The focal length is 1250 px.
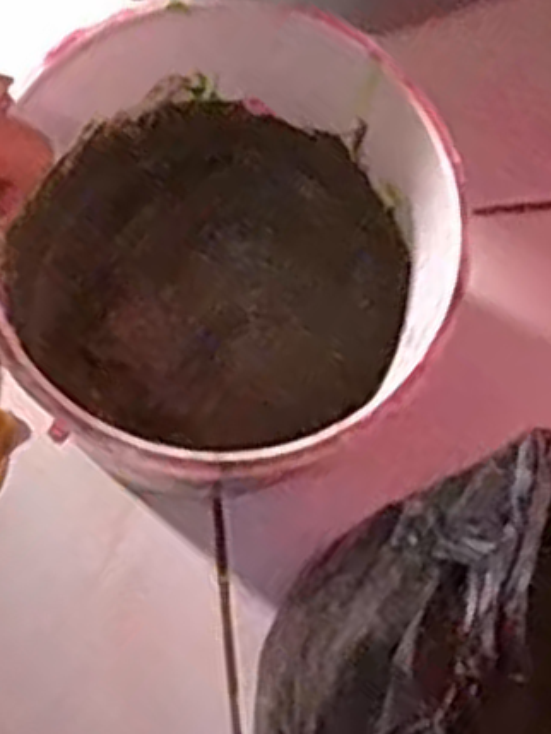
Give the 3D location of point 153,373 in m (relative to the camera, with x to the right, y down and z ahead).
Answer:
(-0.059, 0.003, 0.596)

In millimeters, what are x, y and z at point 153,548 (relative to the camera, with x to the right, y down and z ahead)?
(-61, 89, 628)

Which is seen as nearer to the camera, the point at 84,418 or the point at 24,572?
the point at 84,418

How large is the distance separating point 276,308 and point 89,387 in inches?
3.80

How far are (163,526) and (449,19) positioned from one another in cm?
30.7

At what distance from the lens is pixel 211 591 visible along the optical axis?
62.4cm

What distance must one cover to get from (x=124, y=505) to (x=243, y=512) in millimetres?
61

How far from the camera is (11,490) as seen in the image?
2.027ft

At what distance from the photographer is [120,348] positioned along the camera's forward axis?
0.592m

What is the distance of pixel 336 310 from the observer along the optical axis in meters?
0.587

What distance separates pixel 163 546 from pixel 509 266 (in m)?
0.222

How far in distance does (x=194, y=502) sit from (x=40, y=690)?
11.4 centimetres

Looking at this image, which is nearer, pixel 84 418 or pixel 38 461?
pixel 84 418

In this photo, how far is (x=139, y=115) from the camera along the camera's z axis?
0.553 m

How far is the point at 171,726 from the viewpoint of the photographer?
1.988ft

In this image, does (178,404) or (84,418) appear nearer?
(84,418)

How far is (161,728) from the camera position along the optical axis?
605 mm

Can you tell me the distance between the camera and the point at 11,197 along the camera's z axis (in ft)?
1.507

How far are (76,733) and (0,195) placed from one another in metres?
0.278

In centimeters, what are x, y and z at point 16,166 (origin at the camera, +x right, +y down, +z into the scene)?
(-9.2, -7.1, 43.3)

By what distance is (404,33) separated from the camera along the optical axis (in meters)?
0.665
